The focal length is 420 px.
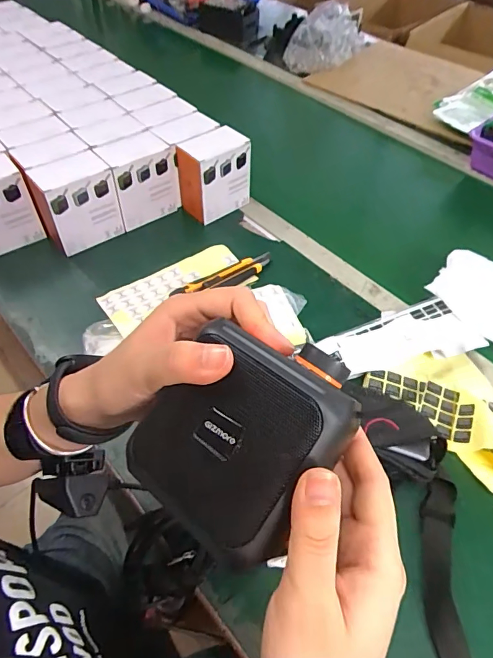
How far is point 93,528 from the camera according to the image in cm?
58.8

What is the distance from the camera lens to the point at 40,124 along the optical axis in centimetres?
65.0

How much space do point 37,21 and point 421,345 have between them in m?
1.078

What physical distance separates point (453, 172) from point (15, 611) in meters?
0.985

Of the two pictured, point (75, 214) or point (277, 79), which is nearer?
point (75, 214)

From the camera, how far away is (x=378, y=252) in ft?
3.589

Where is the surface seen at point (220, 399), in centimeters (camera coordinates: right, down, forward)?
(-1.2, 3.2, 19.1)

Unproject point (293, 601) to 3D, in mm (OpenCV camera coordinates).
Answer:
(18, 103, 159)

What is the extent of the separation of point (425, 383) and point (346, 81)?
34.44 inches

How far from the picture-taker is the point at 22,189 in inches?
23.00

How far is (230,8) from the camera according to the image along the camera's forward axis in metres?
1.211

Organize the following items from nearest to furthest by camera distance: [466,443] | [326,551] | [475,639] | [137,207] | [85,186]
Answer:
[326,551] → [475,639] → [466,443] → [85,186] → [137,207]

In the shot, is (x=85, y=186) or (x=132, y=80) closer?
(x=85, y=186)

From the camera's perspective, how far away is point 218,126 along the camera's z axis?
2.183ft

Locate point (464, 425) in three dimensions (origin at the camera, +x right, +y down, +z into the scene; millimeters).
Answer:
(244, 109, 470)

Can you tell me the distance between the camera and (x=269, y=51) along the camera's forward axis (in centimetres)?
122.3

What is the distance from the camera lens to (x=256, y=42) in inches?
49.29

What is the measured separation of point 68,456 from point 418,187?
36.33 inches

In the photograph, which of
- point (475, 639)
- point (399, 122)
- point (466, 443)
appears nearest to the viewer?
point (475, 639)

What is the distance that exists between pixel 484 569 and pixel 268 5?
164.5cm

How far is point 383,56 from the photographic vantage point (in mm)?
1182

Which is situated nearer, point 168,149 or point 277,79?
point 168,149

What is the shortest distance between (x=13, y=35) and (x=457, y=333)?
1.021 meters
